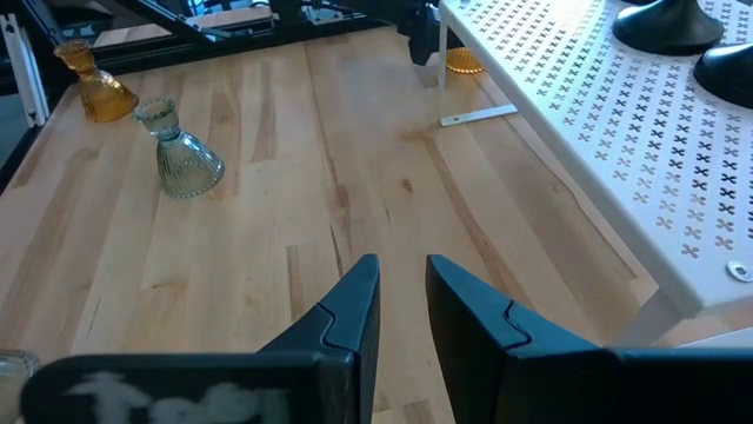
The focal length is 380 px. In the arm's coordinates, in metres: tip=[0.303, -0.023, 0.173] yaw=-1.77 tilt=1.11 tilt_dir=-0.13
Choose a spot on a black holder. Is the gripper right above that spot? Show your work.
Black holder: pixel (667, 28)
Spot straight below the gripper: below the picture
Offset right in the picture ~ 0.191 m
Offset up in the picture ~ 0.214 m
Picture right, in the arm's axes = (cos(yaw), sin(yaw)) = (cos(-1.77), sin(-1.77)) = (-0.198, -0.980)
Picture up, in the arm's axes = (-sin(yaw), cos(yaw)) = (0.980, -0.198)
Move = offset right * picture right + offset up * picture up = 0.191 * (-0.198, -0.980) + 0.214 * (0.980, -0.198) = (0.172, -0.230) m
Goal = tip + move = (0.303, -0.023) + (0.172, -0.230) = (0.475, -0.253) m
Length of the move = sqrt(0.172**2 + (-0.230)**2) = 0.287 m
Lined up (within 0.02 m)? 0.287 >= 0.02, so no
